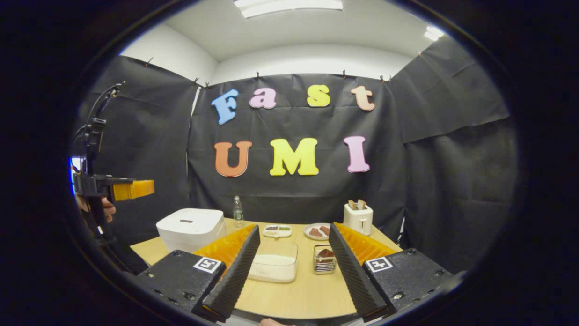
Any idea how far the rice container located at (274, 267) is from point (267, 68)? approx. 184.1 cm
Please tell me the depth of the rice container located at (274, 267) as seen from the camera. approx. 33.4 cm
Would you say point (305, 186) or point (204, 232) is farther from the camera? point (305, 186)
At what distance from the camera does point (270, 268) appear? approx. 33.4 cm
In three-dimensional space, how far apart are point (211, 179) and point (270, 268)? approx. 91.9 cm
